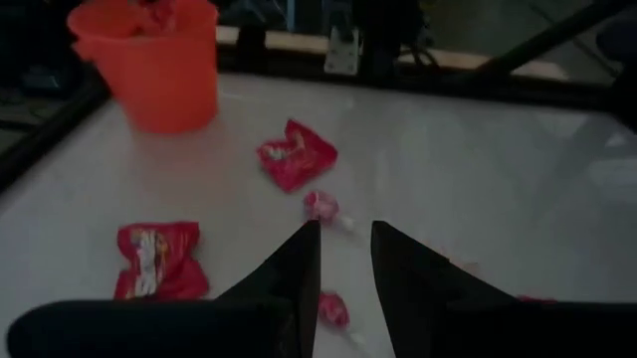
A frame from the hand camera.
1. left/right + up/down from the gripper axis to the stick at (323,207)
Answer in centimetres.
left: 0.8 / down: 6.5
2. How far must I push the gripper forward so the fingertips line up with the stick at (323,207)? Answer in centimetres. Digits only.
16.9
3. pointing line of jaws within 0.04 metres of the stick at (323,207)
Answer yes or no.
No.
